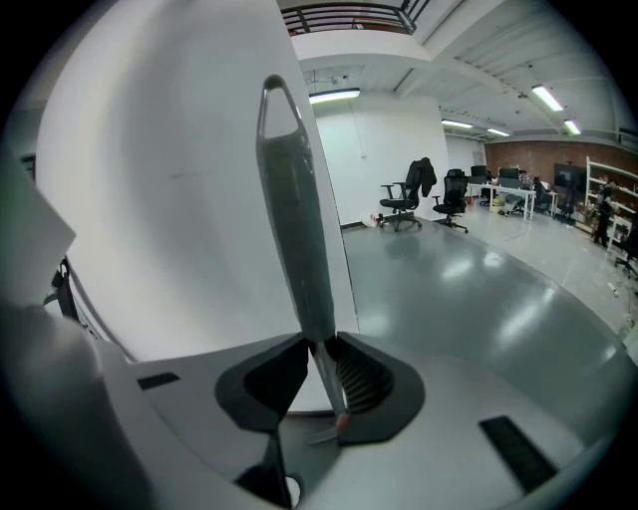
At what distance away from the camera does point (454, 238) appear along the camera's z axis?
1.64 metres

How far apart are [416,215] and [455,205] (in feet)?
2.67

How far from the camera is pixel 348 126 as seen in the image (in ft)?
7.12

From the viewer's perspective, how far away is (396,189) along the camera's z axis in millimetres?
2576

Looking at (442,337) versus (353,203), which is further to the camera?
(353,203)

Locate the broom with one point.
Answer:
[295,199]

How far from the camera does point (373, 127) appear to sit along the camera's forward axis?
2.17m

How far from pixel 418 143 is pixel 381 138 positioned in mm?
821

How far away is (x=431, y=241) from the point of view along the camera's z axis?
68.43 inches

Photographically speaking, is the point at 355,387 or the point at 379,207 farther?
the point at 379,207

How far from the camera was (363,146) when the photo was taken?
7.672 ft

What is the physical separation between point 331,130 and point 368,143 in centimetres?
71.8

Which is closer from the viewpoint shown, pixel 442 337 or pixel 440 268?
pixel 442 337

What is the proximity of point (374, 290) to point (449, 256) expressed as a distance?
3.217 feet

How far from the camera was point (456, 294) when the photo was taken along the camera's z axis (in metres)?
0.90

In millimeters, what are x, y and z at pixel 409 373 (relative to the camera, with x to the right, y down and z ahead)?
(49, 64, 64)

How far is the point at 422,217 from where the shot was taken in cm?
278.4

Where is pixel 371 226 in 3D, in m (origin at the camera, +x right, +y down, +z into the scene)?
(0.992, -0.654, 2.883)
